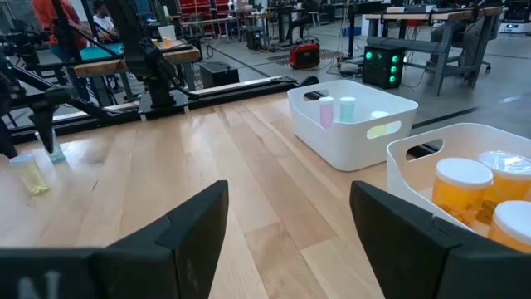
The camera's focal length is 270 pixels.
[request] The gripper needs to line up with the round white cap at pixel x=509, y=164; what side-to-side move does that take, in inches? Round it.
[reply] For the round white cap at pixel x=509, y=164: 9in to the right.
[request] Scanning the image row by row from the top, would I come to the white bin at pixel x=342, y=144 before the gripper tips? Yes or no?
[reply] Yes.
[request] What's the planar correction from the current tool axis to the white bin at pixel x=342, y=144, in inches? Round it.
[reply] Aligning the claw with the white bin at pixel x=342, y=144 in gripper coordinates takes 4in to the right and 3in down.
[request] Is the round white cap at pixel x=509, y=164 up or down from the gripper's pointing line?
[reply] For pointing at the round white cap at pixel x=509, y=164, the required vertical shift in the end effector's frame is down.
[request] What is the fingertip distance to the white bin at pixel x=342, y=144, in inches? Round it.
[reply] I estimate 11in.
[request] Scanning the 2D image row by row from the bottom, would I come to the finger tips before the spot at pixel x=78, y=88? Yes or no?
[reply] Yes.
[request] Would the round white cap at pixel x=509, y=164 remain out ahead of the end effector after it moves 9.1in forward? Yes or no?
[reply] No
